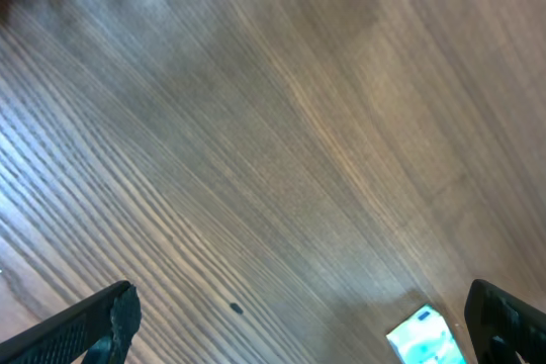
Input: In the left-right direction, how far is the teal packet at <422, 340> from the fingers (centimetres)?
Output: right 11.5 centimetres
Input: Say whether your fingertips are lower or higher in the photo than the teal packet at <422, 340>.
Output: higher
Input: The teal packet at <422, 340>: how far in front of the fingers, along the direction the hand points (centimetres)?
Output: about 14.3 centimetres
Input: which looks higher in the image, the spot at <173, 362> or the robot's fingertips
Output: the robot's fingertips
